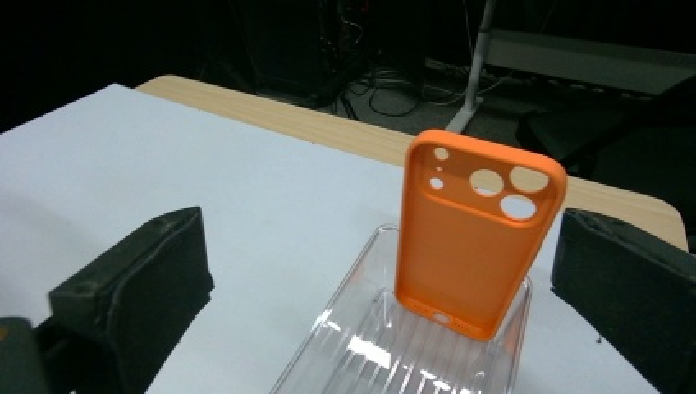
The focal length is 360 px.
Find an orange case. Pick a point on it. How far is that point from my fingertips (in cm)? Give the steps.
Where the fingertips would meet: at (375, 217), depth: about 11.2 cm
Orange case: at (470, 238), depth: about 20.8 cm
Ahead = object depth - fingertip depth = 20.8 - 11.2 = 9.6 cm
Right of the fingertips: about 6.3 cm
Down from the fingertips: about 1.8 cm
Total distance = sqrt(ahead^2 + right^2 + down^2) = sqrt(9.6^2 + 6.3^2 + 1.8^2) = 11.6 cm
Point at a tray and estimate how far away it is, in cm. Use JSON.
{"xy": [375, 348], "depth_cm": 25.5}
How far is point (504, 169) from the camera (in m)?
0.172
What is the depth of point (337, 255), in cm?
31.9
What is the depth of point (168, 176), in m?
0.408
